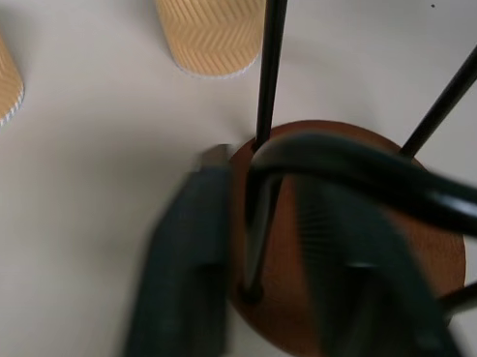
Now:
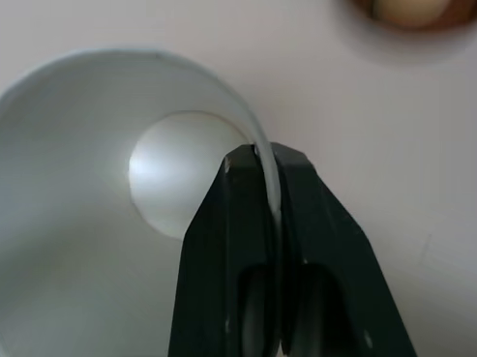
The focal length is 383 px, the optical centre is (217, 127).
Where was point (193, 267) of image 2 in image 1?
on the gripper
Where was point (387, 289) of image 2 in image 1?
on the gripper
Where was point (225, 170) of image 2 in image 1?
on the gripper
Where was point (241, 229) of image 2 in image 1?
on the gripper
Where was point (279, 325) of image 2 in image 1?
on the gripper
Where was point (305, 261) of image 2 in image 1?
on the gripper
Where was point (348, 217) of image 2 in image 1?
on the gripper
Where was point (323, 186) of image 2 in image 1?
on the gripper
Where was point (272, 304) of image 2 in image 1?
on the gripper
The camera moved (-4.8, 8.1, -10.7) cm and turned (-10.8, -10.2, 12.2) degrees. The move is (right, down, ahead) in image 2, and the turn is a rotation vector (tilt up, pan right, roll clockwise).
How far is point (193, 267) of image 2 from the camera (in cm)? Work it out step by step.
In image 1: it moves with the camera, so can't triangulate
Depth ≈ 6.0 cm
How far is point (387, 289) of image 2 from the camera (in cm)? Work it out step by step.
In image 1: it moves with the camera, so can't triangulate
Depth ≈ 5.8 cm
